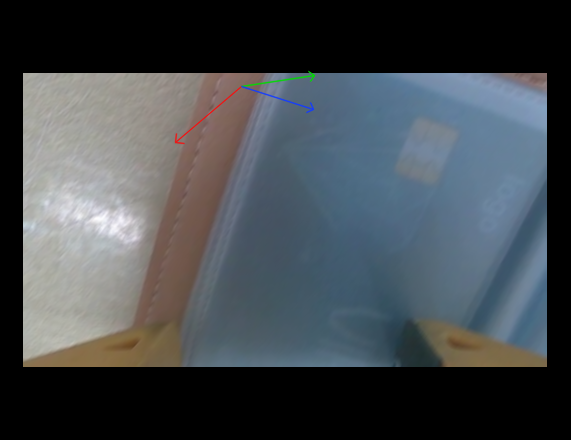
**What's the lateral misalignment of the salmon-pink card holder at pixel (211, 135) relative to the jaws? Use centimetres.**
Left: 1.6 cm

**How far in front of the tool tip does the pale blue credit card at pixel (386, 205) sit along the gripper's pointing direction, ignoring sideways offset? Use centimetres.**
Roughly 0.9 cm

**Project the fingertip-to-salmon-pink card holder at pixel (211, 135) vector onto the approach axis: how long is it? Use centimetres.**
Roughly 1.7 cm

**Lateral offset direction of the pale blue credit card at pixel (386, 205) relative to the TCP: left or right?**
Right

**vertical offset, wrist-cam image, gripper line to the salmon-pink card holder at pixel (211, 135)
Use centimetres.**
Up: 3.9 cm

